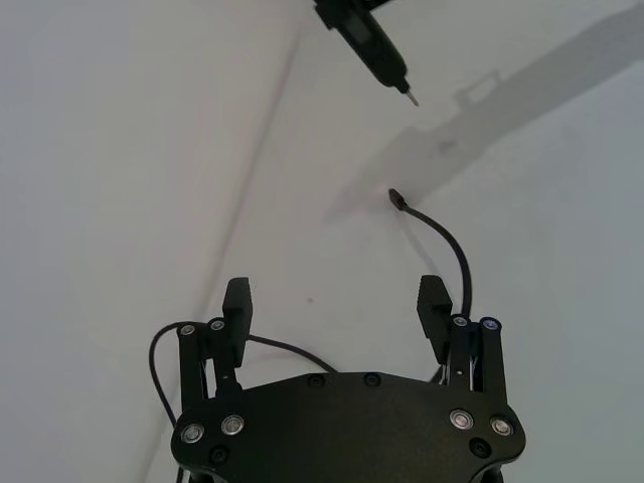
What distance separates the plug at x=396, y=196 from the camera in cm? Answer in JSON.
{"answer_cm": 36.4}
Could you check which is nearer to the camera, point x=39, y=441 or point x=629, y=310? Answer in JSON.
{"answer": "point x=629, y=310"}
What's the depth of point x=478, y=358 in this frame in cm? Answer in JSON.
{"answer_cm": 14.0}
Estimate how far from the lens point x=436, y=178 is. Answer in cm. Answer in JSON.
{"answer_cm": 35.6}
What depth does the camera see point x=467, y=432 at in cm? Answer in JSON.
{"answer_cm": 10.2}
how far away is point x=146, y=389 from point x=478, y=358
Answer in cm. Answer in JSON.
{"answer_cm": 39.1}
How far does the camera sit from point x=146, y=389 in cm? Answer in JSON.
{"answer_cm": 42.3}
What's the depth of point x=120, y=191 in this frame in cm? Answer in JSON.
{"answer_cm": 44.3}
